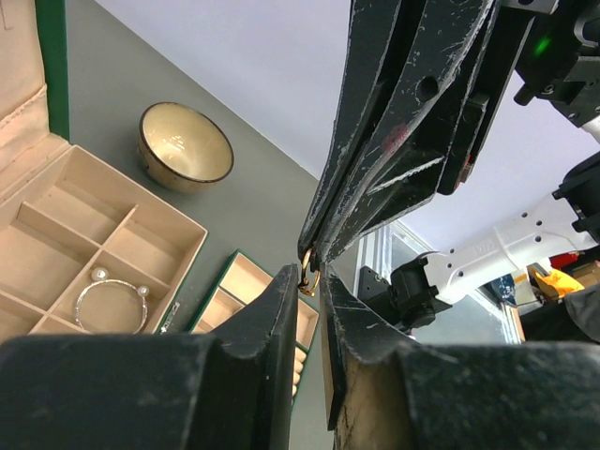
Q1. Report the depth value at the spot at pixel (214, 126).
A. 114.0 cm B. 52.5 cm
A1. B

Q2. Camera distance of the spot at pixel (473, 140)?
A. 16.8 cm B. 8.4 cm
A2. A

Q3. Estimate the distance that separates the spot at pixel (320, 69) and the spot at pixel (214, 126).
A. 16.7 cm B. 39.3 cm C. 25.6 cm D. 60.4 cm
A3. C

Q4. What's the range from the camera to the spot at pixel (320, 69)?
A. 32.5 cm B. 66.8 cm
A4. B

